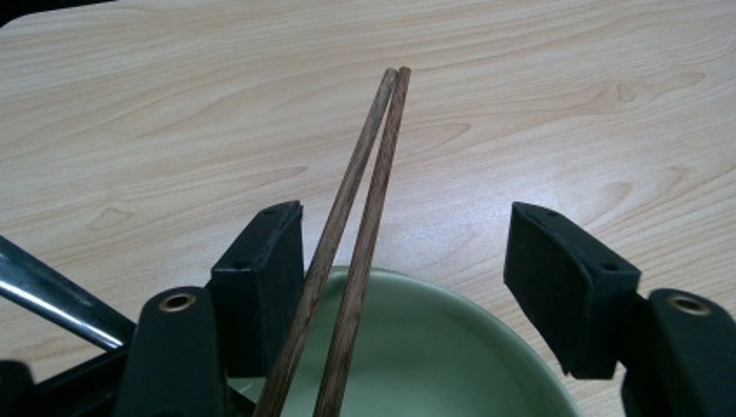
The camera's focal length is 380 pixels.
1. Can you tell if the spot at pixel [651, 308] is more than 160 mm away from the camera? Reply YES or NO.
NO
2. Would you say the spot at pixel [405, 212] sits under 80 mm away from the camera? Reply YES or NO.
NO
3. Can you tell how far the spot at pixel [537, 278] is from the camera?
86 mm
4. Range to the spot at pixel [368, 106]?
226 mm
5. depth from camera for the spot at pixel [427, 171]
206 mm
